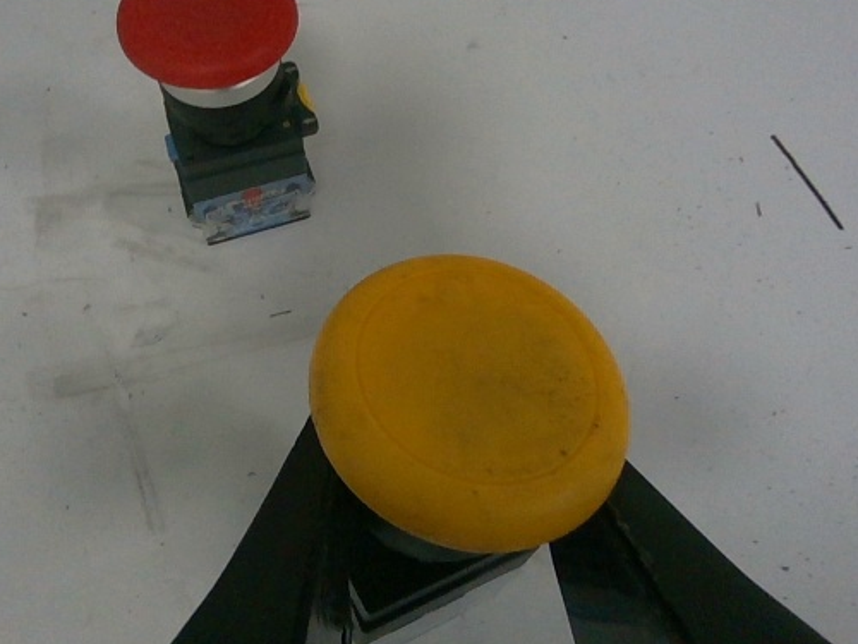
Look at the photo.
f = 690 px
Q: Would the yellow button at column 469, row 404 need a longer hook than the red-capped button at column 206, row 18 to pull it in to the camera?
A: no
Q: In a depth visualization where nearer surfaces are drawn brighter, which would appear brighter, the red-capped button at column 206, row 18 or the yellow button at column 469, row 404?
A: the yellow button
Q: Which side of the red-capped button at column 206, row 18 needs a block so the yellow button at column 469, row 404 can't slide sideways into it, right or left, from the camera's view?
A: right
Q: Is the strip of image to the left of the red-capped button at column 206, row 18 wider than the strip to its right?
A: no
Q: Suppose the image is mirrored top-to-bottom; is the yellow button at column 469, row 404 then positioned higher in it than the red-capped button at column 206, row 18?
A: yes
Q: Scanning the photo bottom row first and moving up, which gets encountered later, the yellow button at column 469, row 404 or the red-capped button at column 206, row 18?
A: the red-capped button
